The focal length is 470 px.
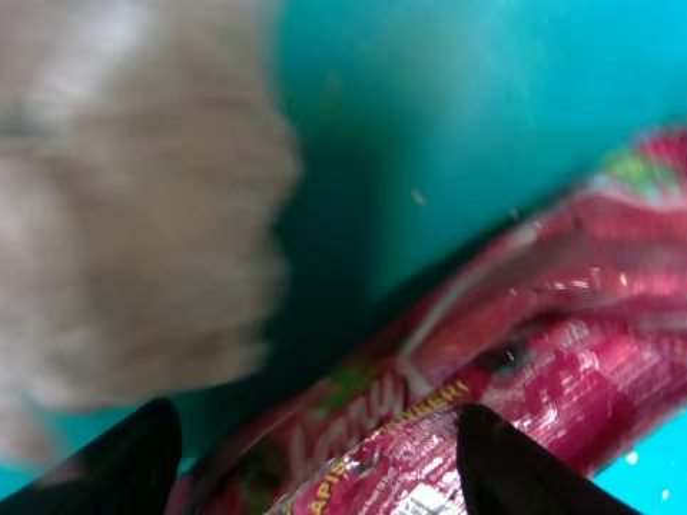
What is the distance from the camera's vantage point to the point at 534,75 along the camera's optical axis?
0.283ft

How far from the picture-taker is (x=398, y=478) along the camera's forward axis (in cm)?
9.7

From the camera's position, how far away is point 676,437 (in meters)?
0.106

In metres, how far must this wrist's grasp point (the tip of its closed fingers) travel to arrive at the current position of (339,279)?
0.030

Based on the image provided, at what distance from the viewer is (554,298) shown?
0.097 meters

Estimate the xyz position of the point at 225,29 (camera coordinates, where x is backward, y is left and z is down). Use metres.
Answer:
(-0.084, 0.022, -0.042)

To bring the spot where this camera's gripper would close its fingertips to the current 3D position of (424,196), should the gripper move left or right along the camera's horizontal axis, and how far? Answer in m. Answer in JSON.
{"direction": "right", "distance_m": 0.022}

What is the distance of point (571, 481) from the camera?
0.064 metres

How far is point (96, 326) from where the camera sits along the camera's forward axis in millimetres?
92

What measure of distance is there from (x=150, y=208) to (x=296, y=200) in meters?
0.028

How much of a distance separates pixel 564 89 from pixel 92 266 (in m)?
0.096

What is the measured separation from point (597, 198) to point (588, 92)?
0.065 feet

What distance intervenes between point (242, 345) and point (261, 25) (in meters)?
0.063

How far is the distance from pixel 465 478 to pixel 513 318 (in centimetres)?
3.3

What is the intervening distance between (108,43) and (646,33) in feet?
0.319

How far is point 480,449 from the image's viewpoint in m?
0.084

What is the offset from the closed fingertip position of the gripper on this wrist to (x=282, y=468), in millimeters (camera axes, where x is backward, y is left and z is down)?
(5, 6, 7)

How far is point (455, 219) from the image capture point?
0.306 ft

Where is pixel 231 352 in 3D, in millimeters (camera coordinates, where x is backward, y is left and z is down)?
(-98, 24, 20)

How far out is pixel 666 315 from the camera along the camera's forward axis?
0.100m

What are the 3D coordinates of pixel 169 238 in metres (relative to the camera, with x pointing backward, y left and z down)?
(-0.090, 0.034, -0.004)
